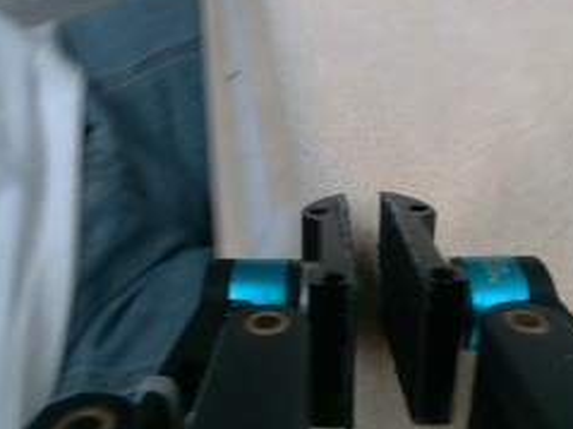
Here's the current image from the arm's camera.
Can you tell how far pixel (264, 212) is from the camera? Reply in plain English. Looks like 6.6in.
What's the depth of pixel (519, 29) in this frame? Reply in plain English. Somewhere near 7.7in.
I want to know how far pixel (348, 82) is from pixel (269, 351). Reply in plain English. I get 5.6in.
